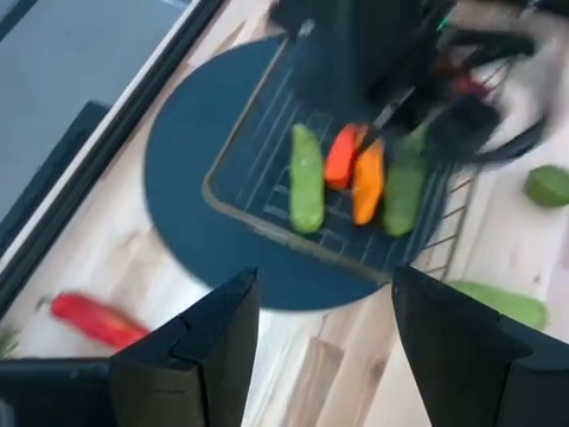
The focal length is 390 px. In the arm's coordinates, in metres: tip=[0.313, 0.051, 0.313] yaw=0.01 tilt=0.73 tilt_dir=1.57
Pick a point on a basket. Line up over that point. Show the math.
Basket: pixel (339, 223)
Where the gripper would land: (299, 348)
Gap right in the image ≈ 0.049 m
Gap up in the image ≈ 0.140 m
Image right, in the arm's axes = (cos(yaw), sin(yaw)) = (cos(0.01), sin(0.01)) = (1.000, 0.010)
Image up, in the arm's axes = (-sin(yaw), cos(yaw)) = (-0.010, 1.000)
Move = gap right · image right + gap up · image up = 0.049 · (1.000, 0.010) + 0.140 · (-0.010, 1.000) = (0.048, 0.140) m
Goal = tip + move = (0.313, 0.051) + (0.048, 0.140) = (0.361, 0.191) m
Length of the move = √(0.048² + 0.140²) = 0.148 m
Lined up already (within 0.02 m)? 0.148 ≥ 0.02, so no
